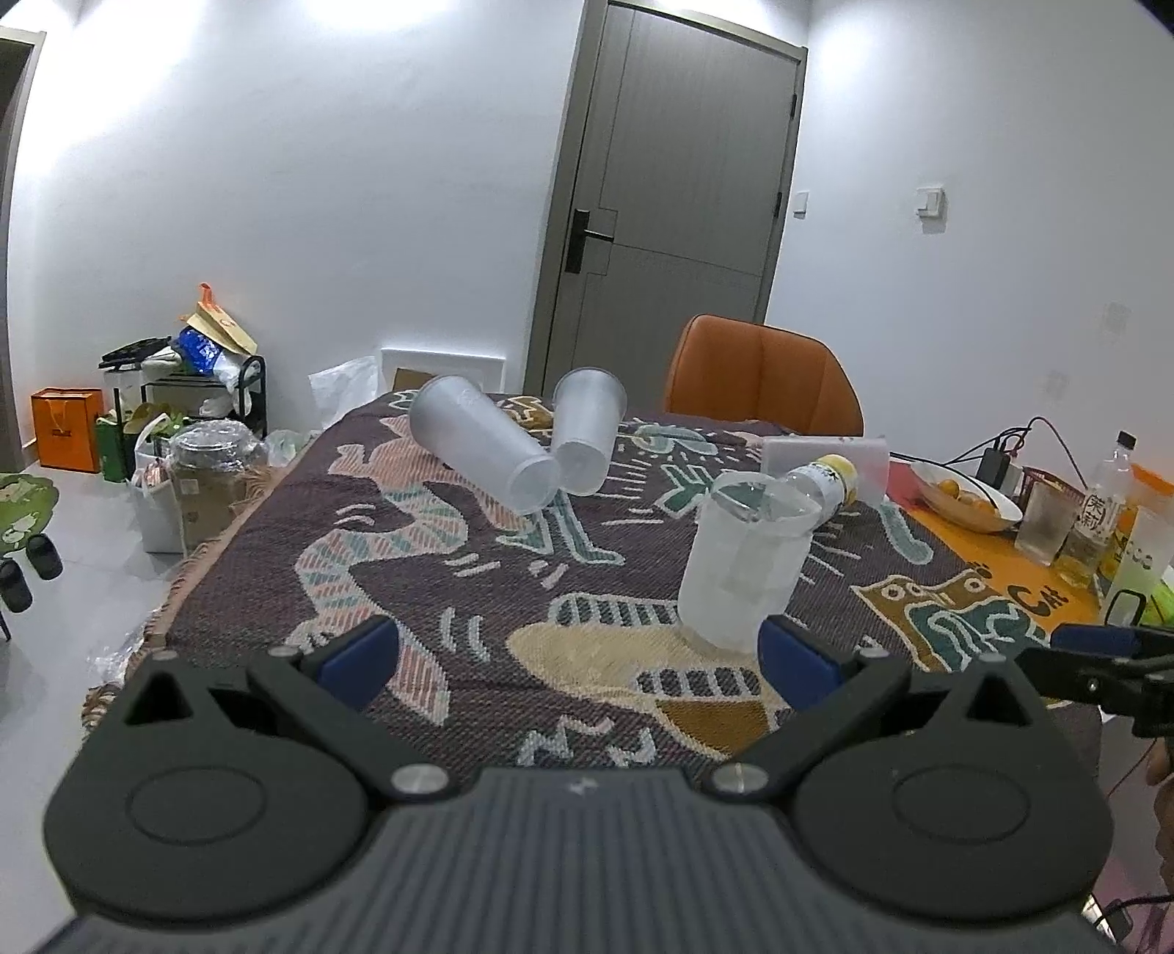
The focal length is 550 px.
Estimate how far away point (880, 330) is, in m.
1.352
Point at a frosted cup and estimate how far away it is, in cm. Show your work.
Pixel: (454, 419)
Endpoints: (462, 475), (508, 415)
Size in pixels = √((508 − 462)² + (475 − 415)²) = 76 px
Physical size ≈ 6.7 cm
Depth = focal length × physical size / size in pixels = 550 × 6.7 / 76 = 48.5 cm
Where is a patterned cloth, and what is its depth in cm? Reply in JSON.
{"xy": [544, 647], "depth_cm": 30.8}
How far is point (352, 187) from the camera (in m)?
1.604
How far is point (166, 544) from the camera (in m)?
1.336
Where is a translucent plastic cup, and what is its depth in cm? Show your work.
Pixel: (588, 395)
Endpoints: (553, 430), (616, 432)
Size in pixels = √((616 − 553)² + (432 − 430)²) = 63 px
Physical size ≈ 6.3 cm
Depth = focal length × physical size / size in pixels = 550 × 6.3 / 63 = 55.0 cm
